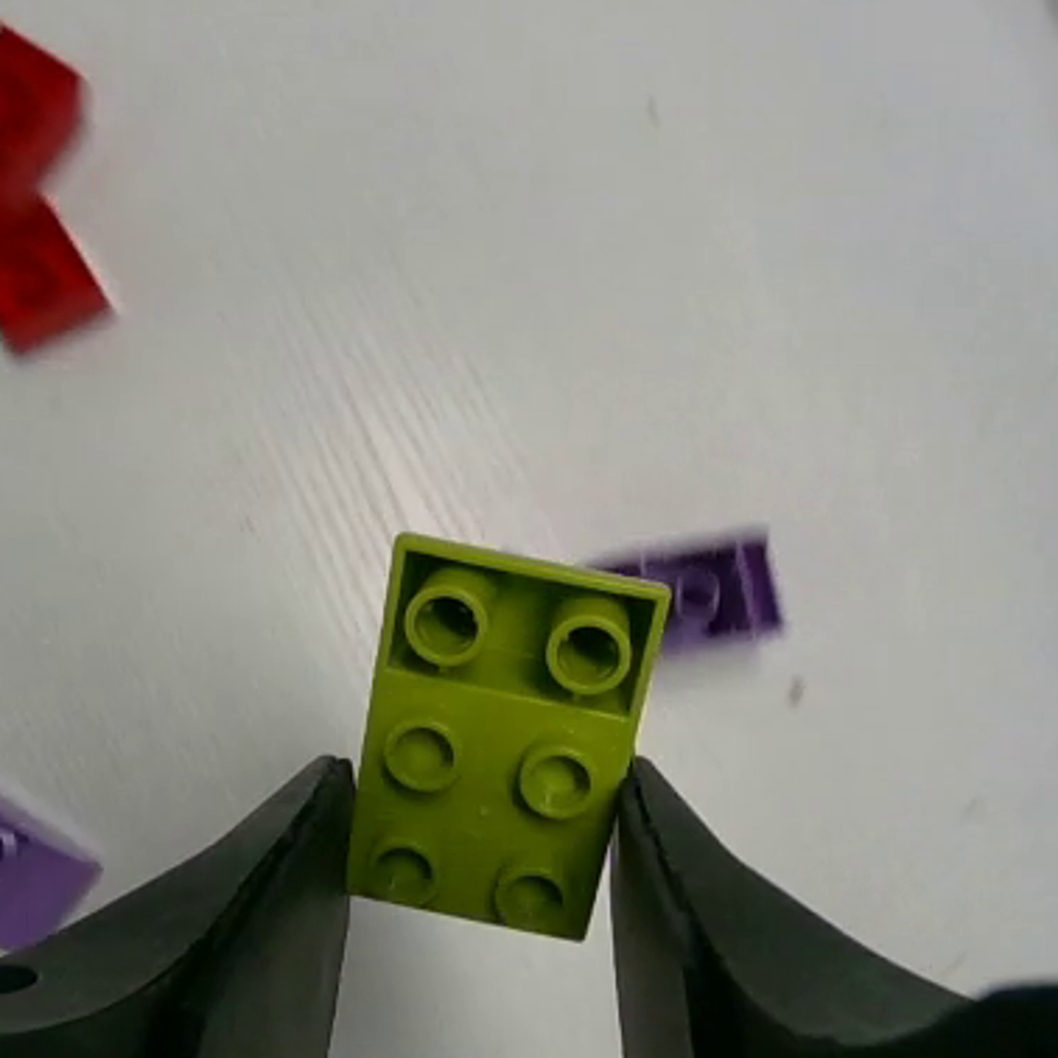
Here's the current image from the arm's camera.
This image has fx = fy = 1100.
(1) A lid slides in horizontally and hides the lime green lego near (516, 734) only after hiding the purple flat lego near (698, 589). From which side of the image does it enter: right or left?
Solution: Right.
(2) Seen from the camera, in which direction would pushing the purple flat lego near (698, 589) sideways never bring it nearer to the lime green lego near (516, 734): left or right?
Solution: Right.
